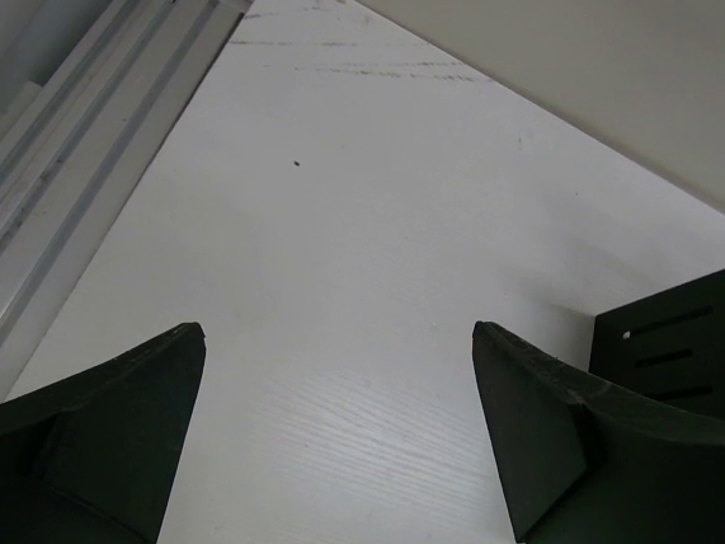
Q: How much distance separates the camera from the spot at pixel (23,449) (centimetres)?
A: 6.8 centimetres
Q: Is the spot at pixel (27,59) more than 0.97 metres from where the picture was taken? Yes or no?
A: no
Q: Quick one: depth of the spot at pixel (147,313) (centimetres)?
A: 32.3 centimetres
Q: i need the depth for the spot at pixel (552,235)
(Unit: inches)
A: 19.0 inches
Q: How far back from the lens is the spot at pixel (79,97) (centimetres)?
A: 38.1 centimetres
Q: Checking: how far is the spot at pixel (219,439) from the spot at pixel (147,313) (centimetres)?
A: 9.4 centimetres
